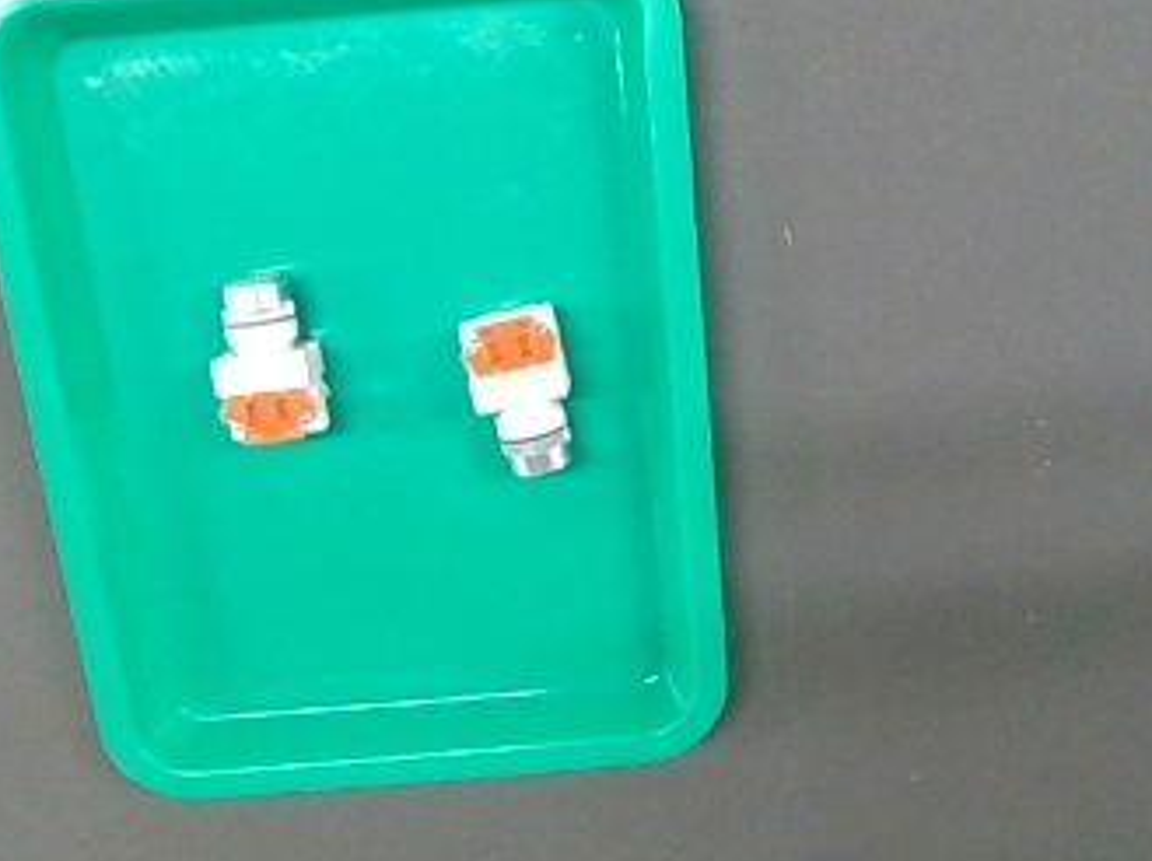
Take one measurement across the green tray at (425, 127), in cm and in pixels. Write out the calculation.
True size ~ 26.1 cm
Opposite edges: (27, 394), (700, 333)
Size in the image = sqrt((700 - 27)**2 + (394 - 333)**2) = 676 px
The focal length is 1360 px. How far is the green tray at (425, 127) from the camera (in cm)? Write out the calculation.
Depth = focal length * true size / size in the image = 1360 * 26.1 / 676 = 52.5 cm
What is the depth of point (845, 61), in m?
0.521
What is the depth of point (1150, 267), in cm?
54.6
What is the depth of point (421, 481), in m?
0.565
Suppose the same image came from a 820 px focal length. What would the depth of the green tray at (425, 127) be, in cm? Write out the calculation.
Depth = focal length * true size / size in the image = 820 * 26.1 / 676 = 31.7 cm
